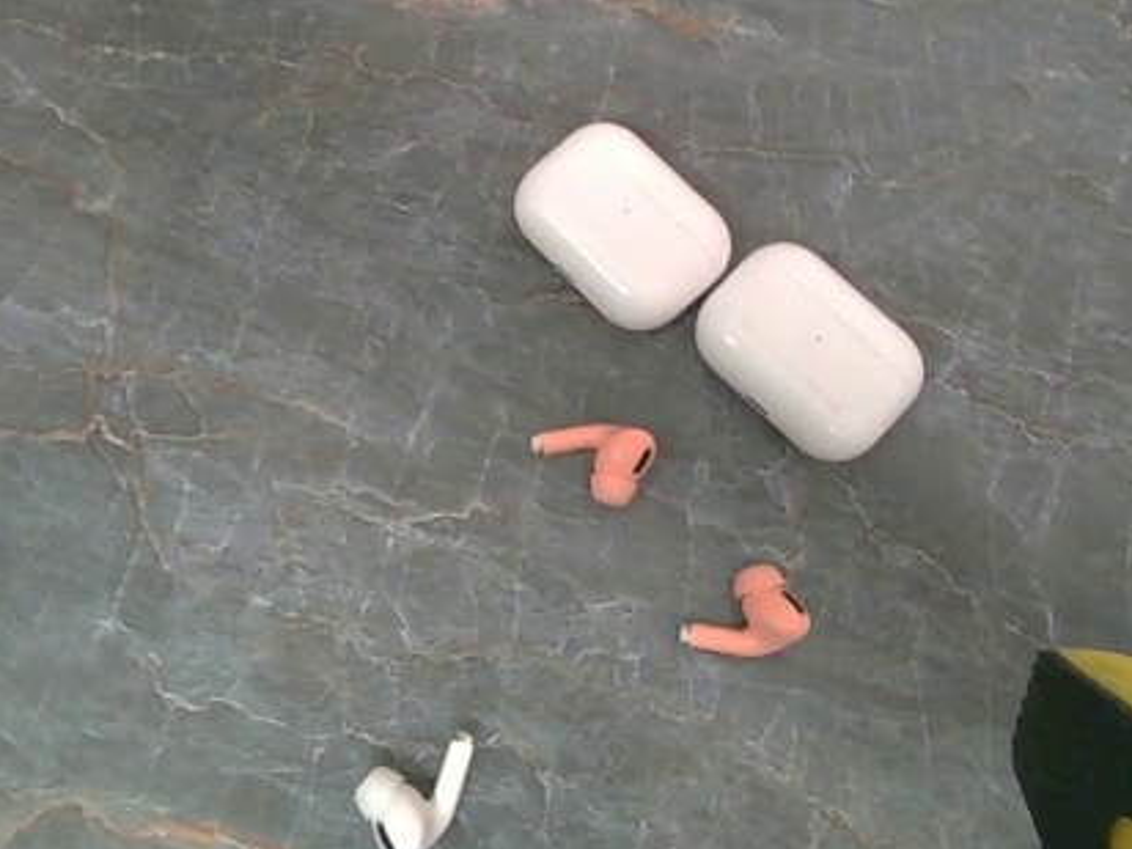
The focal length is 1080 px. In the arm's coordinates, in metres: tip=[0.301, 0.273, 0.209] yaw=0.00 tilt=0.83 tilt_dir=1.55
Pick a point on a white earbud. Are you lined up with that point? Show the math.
White earbud: pixel (408, 825)
Going straight down, the gripper lands at: (470, 711)
Offset right in the picture ≈ -0.015 m
Offset up in the picture ≈ -0.025 m
Picture right, in the arm's axes = (cos(yaw), sin(yaw)) = (cos(0.00), sin(0.00)) = (1.000, 0.000)
Picture up, in the arm's axes = (-sin(yaw), cos(yaw)) = (0.000, 1.000)
Move = offset right × picture right + offset up × picture up = -0.015 × (1.000, 0.000) + (-0.025) × (0.000, 1.000) = (-0.015, -0.025) m
Target = tip + move = (0.301, 0.273) + (-0.015, -0.025) = (0.286, 0.248) m
Distance to move = √((-0.015)² + (-0.025)²) = 0.029 m
Lined up (within 0.02 m)? 0.029 ≥ 0.02, so no
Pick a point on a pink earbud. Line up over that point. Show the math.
Pink earbud: pixel (773, 614)
Going straight down, the gripper lands at: (470, 711)
Offset right in the picture ≈ 0.076 m
Offset up in the picture ≈ 0.023 m
Picture right, in the arm's axes = (cos(yaw), sin(yaw)) = (cos(0.00), sin(0.00)) = (1.000, 0.000)
Picture up, in the arm's axes = (-sin(yaw), cos(yaw)) = (0.000, 1.000)
Move = offset right × picture right + offset up × picture up = 0.076 × (1.000, 0.000) + 0.023 × (0.000, 1.000) = (0.076, 0.023) m
Target = tip + move = (0.301, 0.273) + (0.076, 0.023) = (0.377, 0.296) m
Distance to move = √(0.076² + 0.023²) = 0.079 m
Lined up before the move (within 0.02 m)? 0.079 ≥ 0.02, so no
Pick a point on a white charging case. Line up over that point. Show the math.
White charging case: pixel (792, 333)
Going straight down, the gripper lands at: (470, 711)
Offset right in the picture ≈ 0.086 m
Offset up in the picture ≈ 0.096 m
Picture right, in the arm's axes = (cos(yaw), sin(yaw)) = (cos(0.00), sin(0.00)) = (1.000, 0.000)
Picture up, in the arm's axes = (-sin(yaw), cos(yaw)) = (0.000, 1.000)
Move = offset right × picture right + offset up × picture up = 0.086 × (1.000, 0.000) + 0.096 × (0.000, 1.000) = (0.086, 0.096) m
Target = tip + move = (0.301, 0.273) + (0.086, 0.096) = (0.387, 0.369) m
Distance to move = √(0.086² + 0.096²) = 0.129 m
Lined up before the move (within 0.02 m)? 0.129 ≥ 0.02, so no
